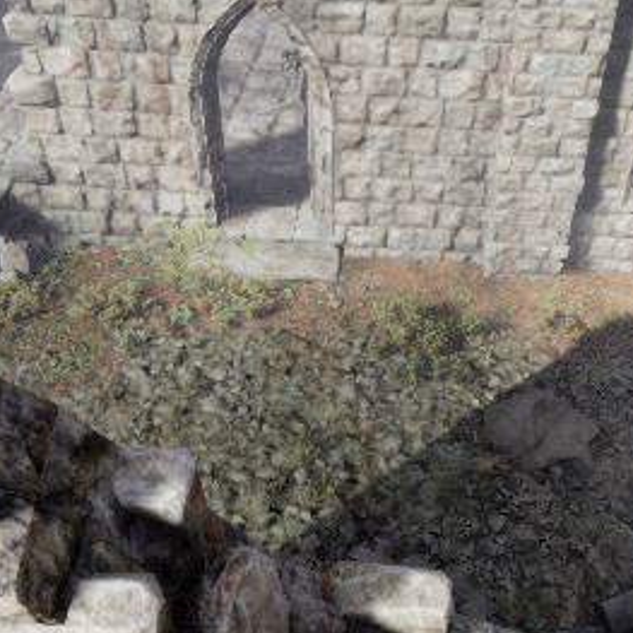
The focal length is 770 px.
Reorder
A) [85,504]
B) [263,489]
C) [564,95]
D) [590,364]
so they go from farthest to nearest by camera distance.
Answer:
[590,364] → [564,95] → [263,489] → [85,504]

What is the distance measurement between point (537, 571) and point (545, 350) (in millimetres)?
3663

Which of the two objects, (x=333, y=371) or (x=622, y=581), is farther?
(x=333, y=371)

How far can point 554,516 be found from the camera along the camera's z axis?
362 inches

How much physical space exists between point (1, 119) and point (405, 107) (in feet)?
23.5

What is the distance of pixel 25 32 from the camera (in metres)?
11.2

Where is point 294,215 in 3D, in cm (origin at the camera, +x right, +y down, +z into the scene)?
(-30, -180, 1340)

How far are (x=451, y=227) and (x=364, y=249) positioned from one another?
1539mm

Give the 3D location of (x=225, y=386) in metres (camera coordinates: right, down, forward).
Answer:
(-1.16, 0.89, 11.10)

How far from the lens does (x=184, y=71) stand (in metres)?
11.3

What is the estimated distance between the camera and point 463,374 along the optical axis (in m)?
11.0

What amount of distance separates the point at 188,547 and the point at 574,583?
6.49m

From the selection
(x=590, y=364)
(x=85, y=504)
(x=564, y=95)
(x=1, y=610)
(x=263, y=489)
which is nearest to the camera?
(x=1, y=610)

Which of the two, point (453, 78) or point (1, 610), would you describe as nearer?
point (1, 610)

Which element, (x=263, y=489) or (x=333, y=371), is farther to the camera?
(x=333, y=371)

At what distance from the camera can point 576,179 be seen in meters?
11.2

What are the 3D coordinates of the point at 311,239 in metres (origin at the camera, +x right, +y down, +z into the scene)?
(-0.01, -1.34, 13.01)

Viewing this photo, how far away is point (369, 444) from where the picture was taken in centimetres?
1020

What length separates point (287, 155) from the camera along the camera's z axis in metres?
15.0

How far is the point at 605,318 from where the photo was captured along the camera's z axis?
465 inches

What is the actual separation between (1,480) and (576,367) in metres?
9.51

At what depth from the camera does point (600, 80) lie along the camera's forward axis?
10.1m

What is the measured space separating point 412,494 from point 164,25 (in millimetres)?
7150
